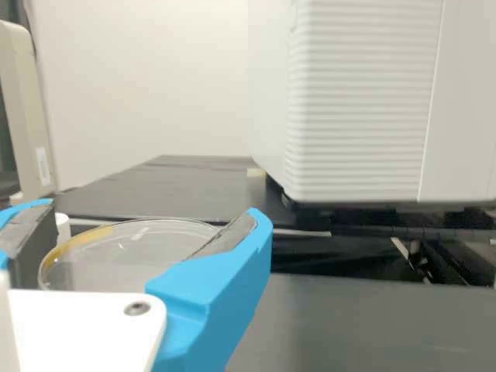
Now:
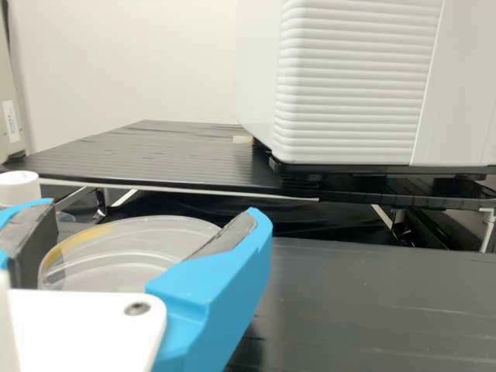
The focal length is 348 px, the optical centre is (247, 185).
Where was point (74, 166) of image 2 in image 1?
[98, 205]
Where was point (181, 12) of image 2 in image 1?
[197, 54]
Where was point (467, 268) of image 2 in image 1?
[475, 304]
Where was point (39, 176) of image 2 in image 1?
[69, 217]
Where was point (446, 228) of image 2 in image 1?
[462, 258]
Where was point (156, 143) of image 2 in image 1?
[174, 179]
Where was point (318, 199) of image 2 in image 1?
[330, 234]
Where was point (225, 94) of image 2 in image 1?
[239, 128]
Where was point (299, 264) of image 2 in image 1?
[312, 302]
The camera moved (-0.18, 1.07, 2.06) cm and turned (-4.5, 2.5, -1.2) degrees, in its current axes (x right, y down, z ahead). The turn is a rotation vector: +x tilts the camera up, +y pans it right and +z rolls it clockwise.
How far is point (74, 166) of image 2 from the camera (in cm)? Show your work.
Same point in image 1: (98, 205)
Lens distortion: small
Without the rotation = (98, 205) rotated by (4.5, -2.5, 1.2) degrees = (80, 174)
Disparity in y = 174 - 166 = 8 px, too small to triangulate
Estimated depth ≈ 46.6 cm
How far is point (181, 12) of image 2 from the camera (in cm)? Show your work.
Same point in image 1: (197, 54)
Lens distortion: small
Without the rotation = (197, 54) rotated by (4.5, -2.5, 1.2) degrees = (183, 19)
Disparity in y = 19 - 12 = 7 px, too small to triangulate
Estimated depth ≈ 97.0 cm
